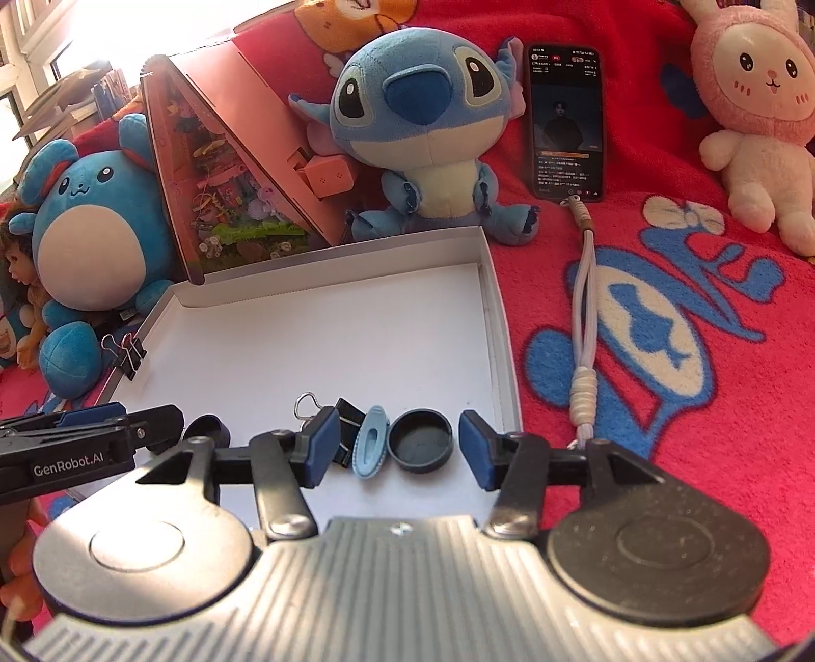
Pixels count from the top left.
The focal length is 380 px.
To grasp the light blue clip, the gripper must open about 17 mm.
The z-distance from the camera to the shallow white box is 210 mm.
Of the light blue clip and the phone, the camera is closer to the light blue clip.
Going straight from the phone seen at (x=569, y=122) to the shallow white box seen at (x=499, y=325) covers 252 mm.
